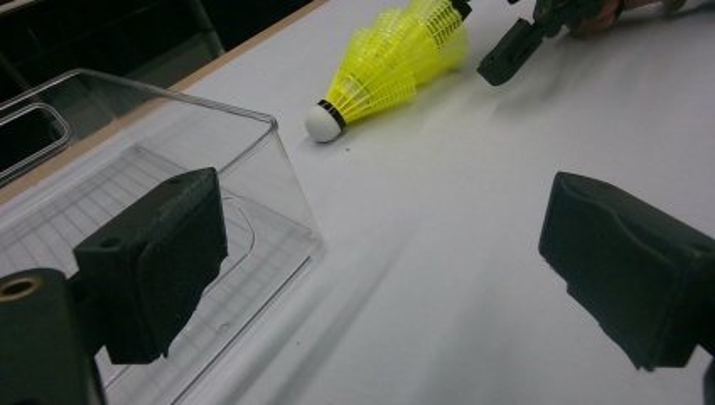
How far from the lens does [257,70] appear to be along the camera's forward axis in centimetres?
42.4

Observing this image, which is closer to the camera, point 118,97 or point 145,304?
point 145,304

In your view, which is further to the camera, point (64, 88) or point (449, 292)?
point (64, 88)

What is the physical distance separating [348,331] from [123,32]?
1885 millimetres

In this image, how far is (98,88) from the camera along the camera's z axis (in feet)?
0.935

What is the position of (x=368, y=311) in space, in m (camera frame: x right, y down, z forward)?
(0.006, 0.050, 0.168)

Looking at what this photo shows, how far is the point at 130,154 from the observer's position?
0.334m

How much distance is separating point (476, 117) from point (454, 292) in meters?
0.143

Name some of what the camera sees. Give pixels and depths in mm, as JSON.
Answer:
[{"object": "shuttlecocks", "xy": [395, 59], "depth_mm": 264}]

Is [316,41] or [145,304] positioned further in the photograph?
[316,41]

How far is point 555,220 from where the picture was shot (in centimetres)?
8.4

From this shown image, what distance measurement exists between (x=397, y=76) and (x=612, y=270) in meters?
0.225

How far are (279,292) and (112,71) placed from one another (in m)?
1.812

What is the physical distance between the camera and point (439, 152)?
239 mm

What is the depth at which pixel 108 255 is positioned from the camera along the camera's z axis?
0.064 m

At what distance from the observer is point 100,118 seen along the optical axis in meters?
0.317

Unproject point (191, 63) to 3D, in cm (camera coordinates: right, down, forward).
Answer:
(-80.7, -67.8, 178.3)

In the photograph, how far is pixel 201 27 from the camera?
174.2 cm
